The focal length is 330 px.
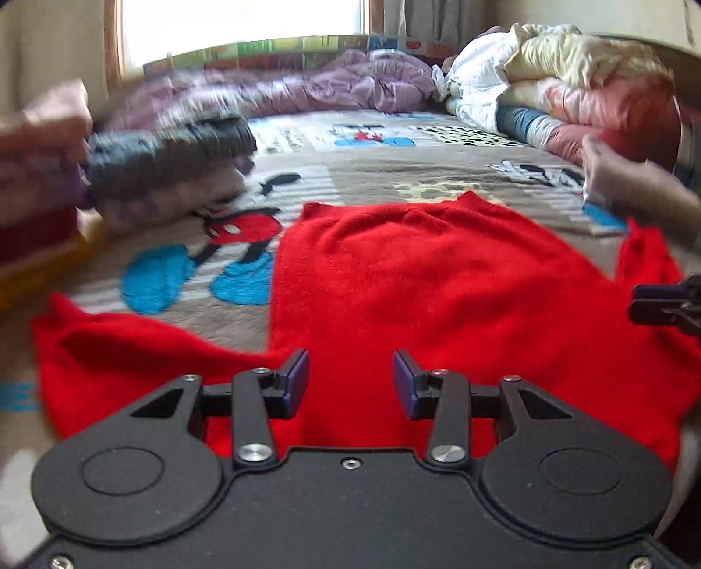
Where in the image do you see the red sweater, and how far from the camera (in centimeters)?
(438, 280), 24.4 centimeters

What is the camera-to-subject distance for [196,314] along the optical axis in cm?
22.2

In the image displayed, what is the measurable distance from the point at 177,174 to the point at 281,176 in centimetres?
17.3

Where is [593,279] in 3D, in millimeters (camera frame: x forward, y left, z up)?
(246, -225, 3)

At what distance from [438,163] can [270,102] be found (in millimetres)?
958

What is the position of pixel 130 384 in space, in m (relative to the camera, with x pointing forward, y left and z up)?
(0.159, 0.136, -0.062)

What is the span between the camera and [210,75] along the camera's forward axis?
1.200 meters

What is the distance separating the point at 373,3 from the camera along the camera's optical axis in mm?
1275

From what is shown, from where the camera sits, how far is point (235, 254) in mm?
291

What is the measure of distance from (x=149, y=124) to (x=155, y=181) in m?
1.125

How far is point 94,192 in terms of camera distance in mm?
280

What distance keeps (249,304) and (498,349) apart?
17.4cm

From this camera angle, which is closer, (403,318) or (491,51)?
(403,318)

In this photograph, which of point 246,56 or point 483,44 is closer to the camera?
point 483,44

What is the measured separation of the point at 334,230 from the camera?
0.302 meters

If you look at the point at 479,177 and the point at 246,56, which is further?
the point at 246,56

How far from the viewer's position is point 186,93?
1133 mm

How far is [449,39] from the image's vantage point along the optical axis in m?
1.411
